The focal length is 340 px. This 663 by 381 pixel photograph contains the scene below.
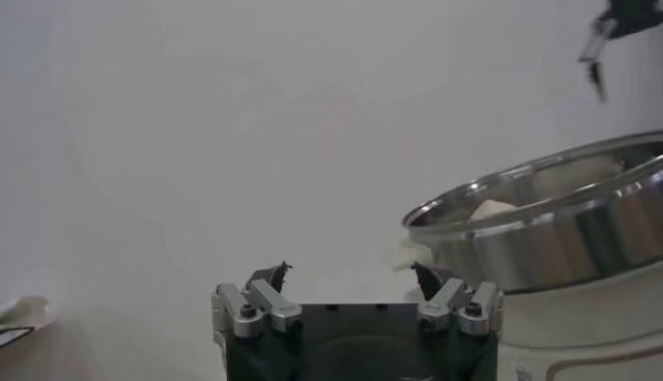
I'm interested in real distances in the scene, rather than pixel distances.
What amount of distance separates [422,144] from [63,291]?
0.75 metres

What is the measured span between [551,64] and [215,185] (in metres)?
0.78

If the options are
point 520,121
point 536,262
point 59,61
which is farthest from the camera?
point 520,121

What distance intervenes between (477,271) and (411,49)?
21.71 inches

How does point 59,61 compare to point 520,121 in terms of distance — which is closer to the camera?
point 59,61

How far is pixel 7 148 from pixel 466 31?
92.7 cm

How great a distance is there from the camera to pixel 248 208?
2.206 feet

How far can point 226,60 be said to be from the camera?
2.187 feet

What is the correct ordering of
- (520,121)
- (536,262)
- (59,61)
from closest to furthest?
(536,262)
(59,61)
(520,121)

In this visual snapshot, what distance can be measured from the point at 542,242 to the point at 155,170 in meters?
0.64

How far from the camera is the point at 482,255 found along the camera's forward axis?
1.023 feet

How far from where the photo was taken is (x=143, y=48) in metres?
0.64

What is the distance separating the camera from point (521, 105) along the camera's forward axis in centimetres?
75.1

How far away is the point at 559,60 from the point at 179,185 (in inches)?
34.04

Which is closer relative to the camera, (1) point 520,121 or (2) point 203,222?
(2) point 203,222

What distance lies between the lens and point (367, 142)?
706 mm

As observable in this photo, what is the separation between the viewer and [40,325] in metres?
0.59

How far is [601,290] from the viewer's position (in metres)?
0.27

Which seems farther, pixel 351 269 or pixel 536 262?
pixel 351 269

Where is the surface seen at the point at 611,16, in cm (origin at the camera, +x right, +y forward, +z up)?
(40.3, 48.8, 25.4)

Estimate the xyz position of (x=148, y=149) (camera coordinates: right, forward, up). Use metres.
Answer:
(-0.351, 0.645, 0.081)

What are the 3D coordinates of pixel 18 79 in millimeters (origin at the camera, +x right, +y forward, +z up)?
(-570, 611, 204)

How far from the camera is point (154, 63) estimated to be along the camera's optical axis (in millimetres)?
646
